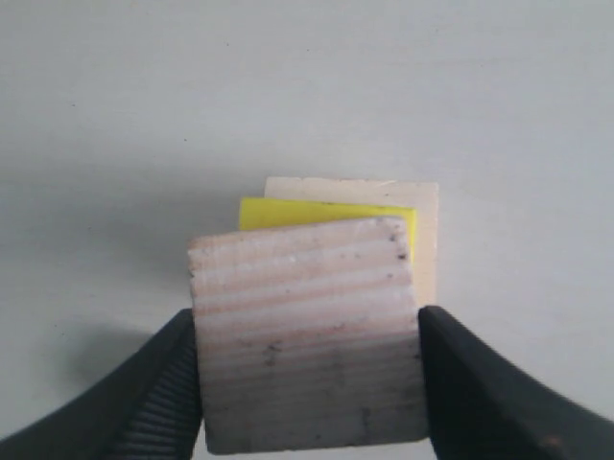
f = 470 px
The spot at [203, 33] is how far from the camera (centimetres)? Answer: 32.6 centimetres
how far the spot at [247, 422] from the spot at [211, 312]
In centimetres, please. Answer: 2.5 centimetres
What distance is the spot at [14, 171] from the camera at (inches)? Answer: 14.1 inches
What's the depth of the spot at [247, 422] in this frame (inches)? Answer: 4.0 inches
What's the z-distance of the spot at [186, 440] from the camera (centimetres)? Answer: 10.0 centimetres
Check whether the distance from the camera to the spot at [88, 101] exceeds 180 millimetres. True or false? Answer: true
